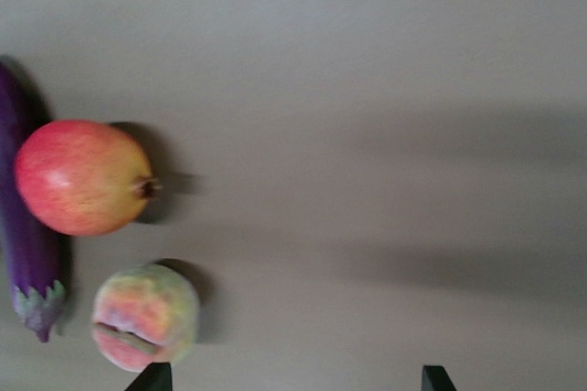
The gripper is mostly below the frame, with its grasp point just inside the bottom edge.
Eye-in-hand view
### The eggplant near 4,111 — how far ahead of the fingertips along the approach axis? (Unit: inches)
Estimated 5.6 in.

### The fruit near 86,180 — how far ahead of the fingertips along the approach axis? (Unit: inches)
Estimated 3.9 in.

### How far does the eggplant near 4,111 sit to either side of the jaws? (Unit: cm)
From here, 21.1 cm left.

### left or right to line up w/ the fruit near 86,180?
Left, that's it.

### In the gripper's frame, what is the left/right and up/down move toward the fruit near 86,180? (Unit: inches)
The gripper should go 5.3 in left and 2.9 in up.

